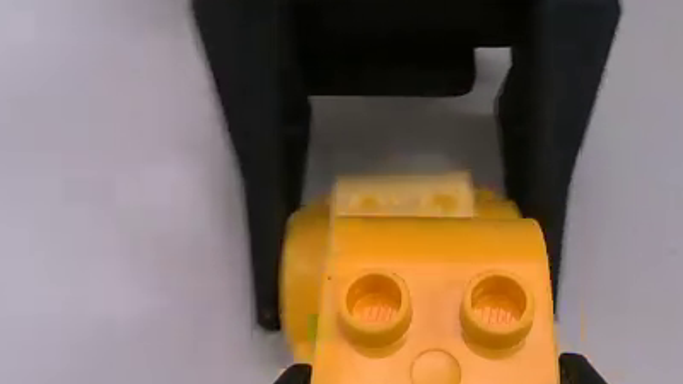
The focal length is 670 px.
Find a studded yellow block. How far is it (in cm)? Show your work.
Pixel: (414, 277)
Endpoints: (313, 376), (555, 365)
Span in pixels = sqrt((555 - 313)**2 + (376 - 365)**2) = 242 px
True span ~ 3.1 cm
Depth = focal length * true span / span in pixels = 670 * 3.1 / 242 = 8.6 cm
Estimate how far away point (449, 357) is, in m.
0.09
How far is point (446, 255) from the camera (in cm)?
9.5
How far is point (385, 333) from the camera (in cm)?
8.5
